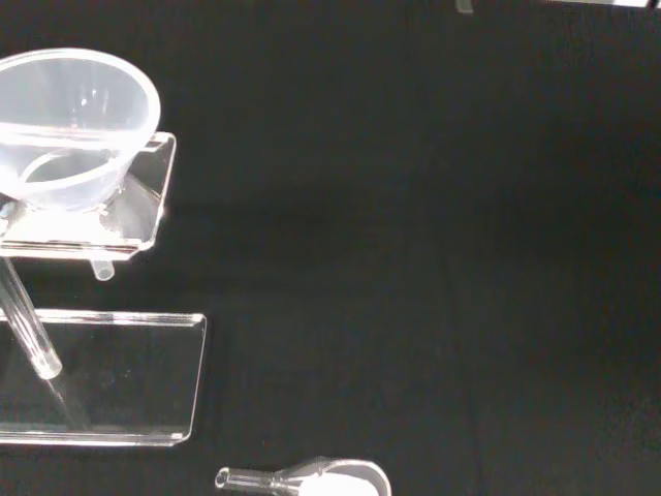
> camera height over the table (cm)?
It's 39.7 cm up.
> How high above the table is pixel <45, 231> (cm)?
It's 18.1 cm up.
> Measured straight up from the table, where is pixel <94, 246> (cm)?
It's 18.0 cm up.
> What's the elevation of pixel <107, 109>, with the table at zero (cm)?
It's 20.6 cm up.
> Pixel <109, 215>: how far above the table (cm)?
Its height is 18.3 cm.
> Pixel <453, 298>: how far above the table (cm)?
It's 0.0 cm up.
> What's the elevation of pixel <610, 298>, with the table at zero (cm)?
It's 0.0 cm up.
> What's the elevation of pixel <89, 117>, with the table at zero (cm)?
Its height is 20.1 cm.
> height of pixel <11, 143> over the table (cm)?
It's 20.4 cm up.
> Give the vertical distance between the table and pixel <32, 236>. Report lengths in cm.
It's 18.0 cm up.
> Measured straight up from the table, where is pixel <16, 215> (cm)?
It's 18.1 cm up.
